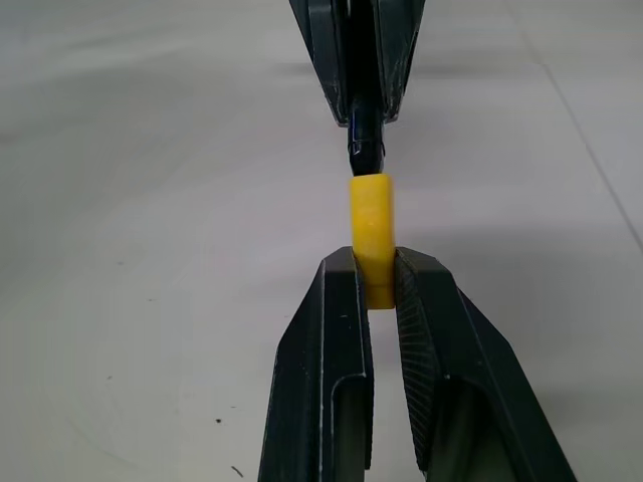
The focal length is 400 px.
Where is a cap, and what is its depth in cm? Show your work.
Location: (371, 226)
Edges: (370, 175), (376, 309)
Apparent span = sqrt((376 - 370)^2 + (309 - 175)^2) = 134 px
True span: about 3.2 cm
Distance = focal length * true span / apparent span = 400 * 3.2 / 134 = 9.6 cm
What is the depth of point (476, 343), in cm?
6.4
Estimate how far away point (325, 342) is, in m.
0.064
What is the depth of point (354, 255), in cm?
9.3
